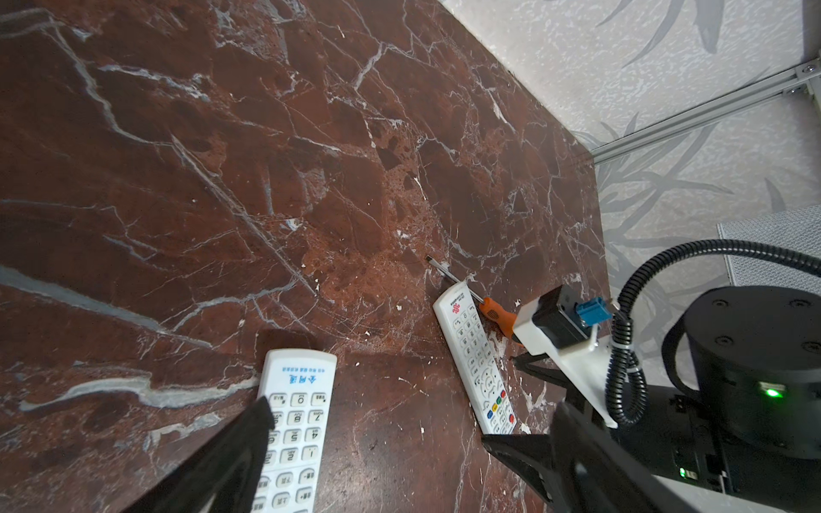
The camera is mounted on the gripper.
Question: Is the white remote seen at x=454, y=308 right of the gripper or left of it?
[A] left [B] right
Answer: B

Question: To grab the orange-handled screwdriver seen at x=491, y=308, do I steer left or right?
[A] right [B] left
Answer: A

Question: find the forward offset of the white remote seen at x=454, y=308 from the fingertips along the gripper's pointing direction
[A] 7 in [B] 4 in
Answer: A

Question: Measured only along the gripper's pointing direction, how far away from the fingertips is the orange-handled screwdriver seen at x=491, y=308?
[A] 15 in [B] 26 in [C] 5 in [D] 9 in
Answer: D

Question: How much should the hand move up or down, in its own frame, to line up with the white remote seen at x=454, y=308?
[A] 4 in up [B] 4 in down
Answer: B

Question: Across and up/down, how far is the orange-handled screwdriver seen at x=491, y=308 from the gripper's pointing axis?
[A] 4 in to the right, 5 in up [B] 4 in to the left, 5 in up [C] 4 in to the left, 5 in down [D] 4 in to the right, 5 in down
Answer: D

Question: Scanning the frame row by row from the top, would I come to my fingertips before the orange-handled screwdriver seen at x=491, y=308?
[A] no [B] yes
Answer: A

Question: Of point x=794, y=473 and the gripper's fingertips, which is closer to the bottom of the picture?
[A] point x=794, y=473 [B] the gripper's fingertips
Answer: A

